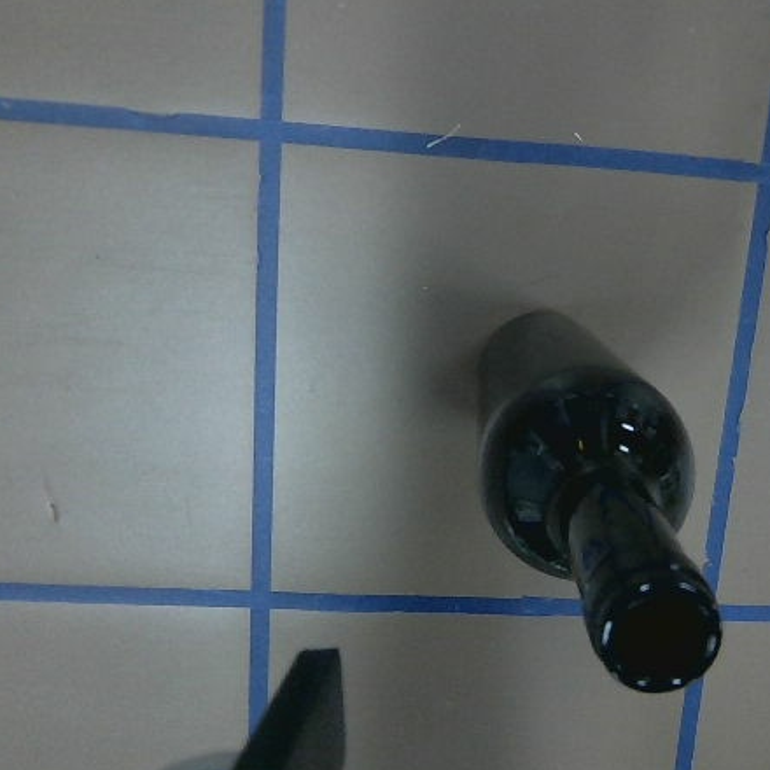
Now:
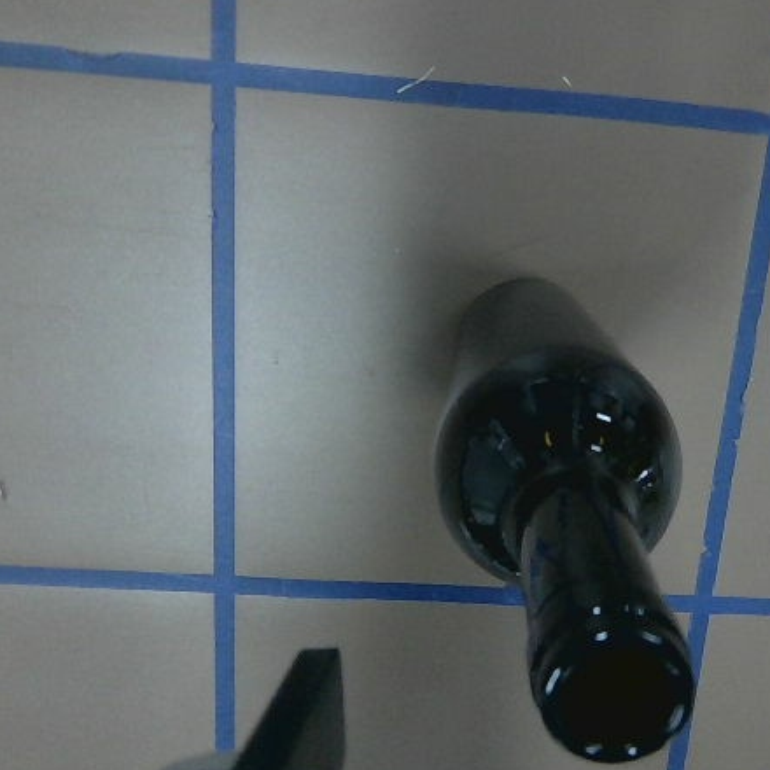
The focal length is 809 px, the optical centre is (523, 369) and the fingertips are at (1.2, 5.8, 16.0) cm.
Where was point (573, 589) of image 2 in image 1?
[617, 558]
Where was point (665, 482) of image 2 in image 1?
[682, 484]
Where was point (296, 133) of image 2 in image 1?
[335, 184]
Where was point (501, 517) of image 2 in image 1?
[544, 513]
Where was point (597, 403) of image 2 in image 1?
[622, 414]
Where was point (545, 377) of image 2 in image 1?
[574, 393]
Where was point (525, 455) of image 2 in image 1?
[563, 460]
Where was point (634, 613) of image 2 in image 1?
[670, 568]
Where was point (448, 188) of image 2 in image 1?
[471, 231]
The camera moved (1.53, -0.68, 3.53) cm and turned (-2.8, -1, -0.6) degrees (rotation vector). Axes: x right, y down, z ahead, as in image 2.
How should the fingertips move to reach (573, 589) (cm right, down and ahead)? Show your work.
Same point in image 1: (617, 558)
Lens distortion: small
With the camera's turn undone = (617, 558) rotated by (2.8, 1, 0.6) degrees = (629, 518)
Disparity in y = 518 - 589 = -71 px
Pixels from centre = 518 - 369 = 149 px
Depth = (focal length × move down - pixels from centre × move ahead) / disparity = (809 × (-0.68) - 149 × 3.53) / (-71) = (-550.12 - 525.97) / (-71) = -1076.09 / (-71) = 15.2 cm
Right of the camera = (x - centre x) × depth / focal length = (573 - 523) × 15.2 / 809 = 0.9 cm
Down from the camera = (y - centre y) × depth / focal length = (589 - 369) × 15.2 / 809 = 4.1 cm
Offset = (right, down, depth) - fingertips = (0.9, 4.1, 15.2) - (1.2, 5.8, 16.0) = (-0.3, -1.7, -0.8) cm
Between the fingers? no
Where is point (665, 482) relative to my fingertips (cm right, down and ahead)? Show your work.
Same point in image 1: (682, 484)
Lens distortion: small
With the camera's turn undone = (682, 484) rotated by (2.8, 1, 0.6) degrees = (695, 446)
Disparity in y = 446 - 482 = -36 px
Pixels from centre = 446 - 369 = 77 px
Depth = (focal length × move down - pixels from centre × move ahead) / disparity = (809 × (-0.68) - 77 × 3.53) / (-36) = (-550.12 - 271.81) / (-36) = -821.93 / (-36) = 22.8 cm
Right of the camera = (x - centre x) × depth / focal length = (665 - 523) × 22.8 / 809 = 4.0 cm
Down from the camera = (y - centre y) × depth / focal length = (482 - 369) × 22.8 / 809 = 3.2 cm
Offset = (right, down, depth) - fingertips = (4.0, 3.2, 22.8) - (1.2, 5.8, 16.0) = (2.8, -2.6, 6.8) cm
Between the fingers? no
